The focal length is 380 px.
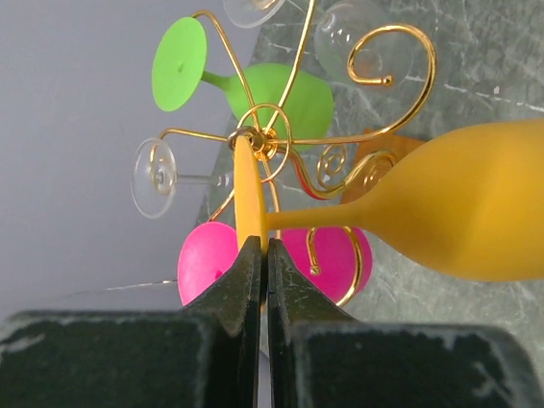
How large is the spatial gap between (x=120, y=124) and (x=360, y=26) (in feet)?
1.496

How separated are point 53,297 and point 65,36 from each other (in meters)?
0.437

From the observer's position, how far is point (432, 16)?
19.79 inches

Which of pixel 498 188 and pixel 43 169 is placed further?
pixel 43 169

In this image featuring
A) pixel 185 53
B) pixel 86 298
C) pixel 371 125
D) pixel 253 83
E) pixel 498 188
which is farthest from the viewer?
pixel 86 298

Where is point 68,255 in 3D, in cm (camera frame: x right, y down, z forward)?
(-35.6, 9.1, 65.3)

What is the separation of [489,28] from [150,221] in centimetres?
63.4

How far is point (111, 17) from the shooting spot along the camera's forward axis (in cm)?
54.3

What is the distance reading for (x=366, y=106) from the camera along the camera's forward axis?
22.16 inches

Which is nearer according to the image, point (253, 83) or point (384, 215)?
point (384, 215)

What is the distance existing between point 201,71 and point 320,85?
0.490ft

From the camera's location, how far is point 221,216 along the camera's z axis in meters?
0.765

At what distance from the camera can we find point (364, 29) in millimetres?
300

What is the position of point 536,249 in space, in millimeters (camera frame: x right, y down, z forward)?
(110, 19, 155)

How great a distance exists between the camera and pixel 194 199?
0.797m

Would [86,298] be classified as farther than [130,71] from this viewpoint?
Yes

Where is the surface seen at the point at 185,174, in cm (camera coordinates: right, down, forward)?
(-17.2, -6.0, 75.1)

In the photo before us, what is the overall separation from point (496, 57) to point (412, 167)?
1.267ft

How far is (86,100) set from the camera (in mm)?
568

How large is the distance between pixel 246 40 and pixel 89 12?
286 mm

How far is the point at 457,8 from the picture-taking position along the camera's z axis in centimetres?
48.3

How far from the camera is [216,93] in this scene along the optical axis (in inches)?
28.44

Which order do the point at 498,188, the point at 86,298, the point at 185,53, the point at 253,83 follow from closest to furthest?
the point at 498,188 < the point at 185,53 < the point at 253,83 < the point at 86,298
